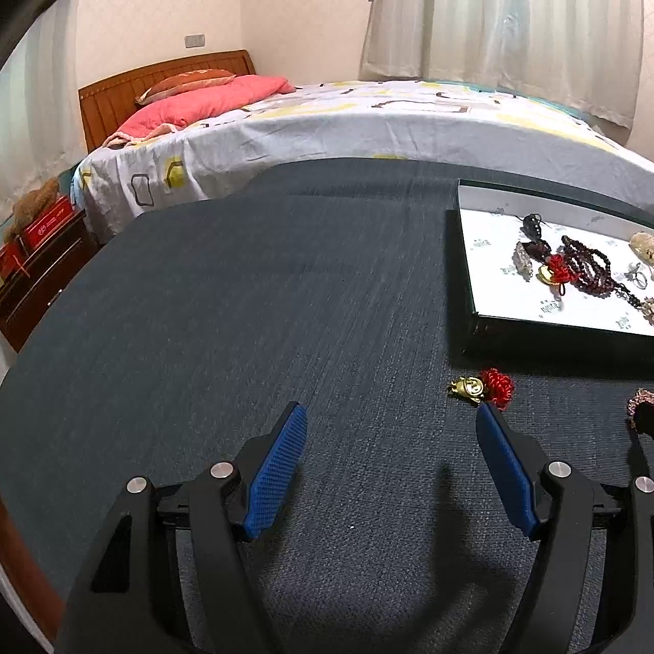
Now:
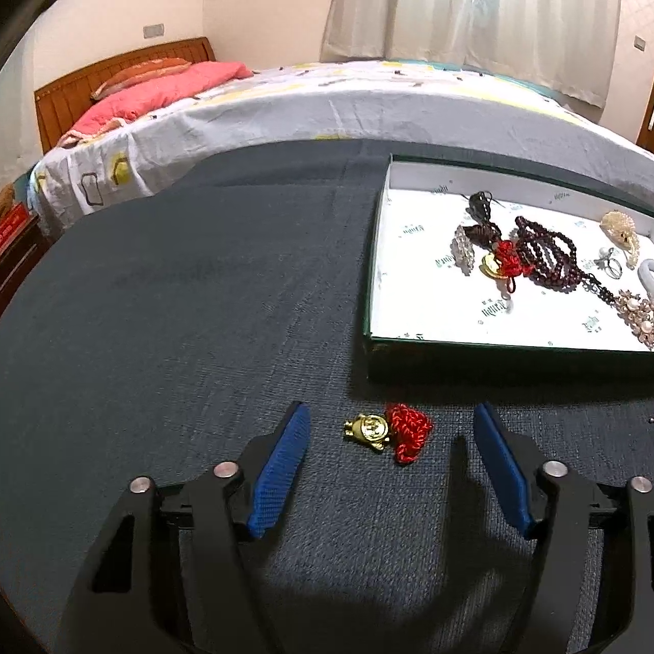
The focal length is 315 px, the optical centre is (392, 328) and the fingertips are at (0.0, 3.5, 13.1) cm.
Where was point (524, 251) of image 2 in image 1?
[569, 264]
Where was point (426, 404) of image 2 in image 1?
[507, 371]
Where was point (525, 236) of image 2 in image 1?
[569, 252]
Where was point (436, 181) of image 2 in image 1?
[495, 203]
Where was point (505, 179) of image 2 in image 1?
[551, 203]
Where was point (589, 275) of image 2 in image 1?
[620, 284]
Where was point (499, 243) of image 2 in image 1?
[551, 256]
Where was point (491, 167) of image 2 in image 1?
[540, 193]
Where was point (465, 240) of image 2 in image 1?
[524, 254]
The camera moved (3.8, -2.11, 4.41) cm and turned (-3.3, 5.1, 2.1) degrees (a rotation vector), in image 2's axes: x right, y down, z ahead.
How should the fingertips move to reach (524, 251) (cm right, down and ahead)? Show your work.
Match in image 1: (569, 264)
Lens distortion: too large to triangulate
Depth ≈ 21.0 cm
Right of the camera ≈ 9.6 cm
Down from the camera ≈ -5.6 cm
From the fingertips = (right, down, depth) − fingertips = (9.6, -5.6, 21.0) − (0.0, 3.5, 13.1) = (9.6, -9.1, 7.9) cm
Would the fingertips close on that exact spot? no
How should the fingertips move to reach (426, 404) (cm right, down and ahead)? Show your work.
Match in image 1: (507, 371)
Lens distortion: small
Corrected for the turn = (507, 371) rotated by (3.3, -5.1, -2.1) degrees = (477, 348)
Parallax in y = 348 − 404 = -56 px
Pixels from centre = 348 − 328 = 20 px
Depth = (focal length × move down − pixels from centre × move ahead) / parallax = (315 × (-2.11) − 20 × 4.41) / (-56) = (-664.65 − 88.2) / (-56) = -752.85 / (-56) = 13.4 cm
Right of the camera = (x − centre x) × depth / focal length = (426 − 392) × 13.4 / 315 = 1.4 cm
Down from the camera = (y − centre y) × depth / focal length = (404 − 328) × 13.4 / 315 = 3.2 cm
From the fingertips = (right, down, depth) − fingertips = (1.4, 3.2, 13.4) − (0.0, 3.5, 13.1) = (1.4, -0.3, 0.3) cm
Would the fingertips close on that exact spot? yes
